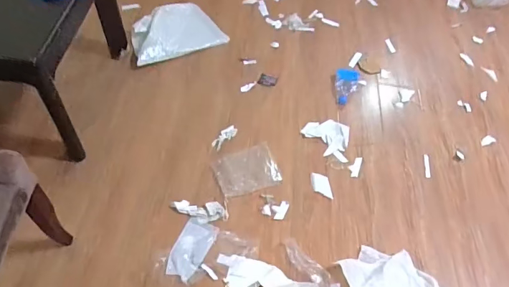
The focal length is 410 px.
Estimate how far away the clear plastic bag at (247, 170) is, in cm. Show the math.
Edge pixels: (217, 182), (276, 162)
True size ≈ 20.9 cm
Size in pixels = √((276 - 217)² + (182 - 162)²) = 62 px
Depth = focal length · true size / size in pixels = 410 · 20.9 / 62 = 138.2 cm
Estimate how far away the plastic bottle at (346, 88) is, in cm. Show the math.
Edge pixels: (344, 68), (344, 105)
True size ≈ 14.6 cm
Size in pixels = 105 - 68 = 37 px
Depth = focal length · true size / size in pixels = 410 · 14.6 / 37 = 161.8 cm
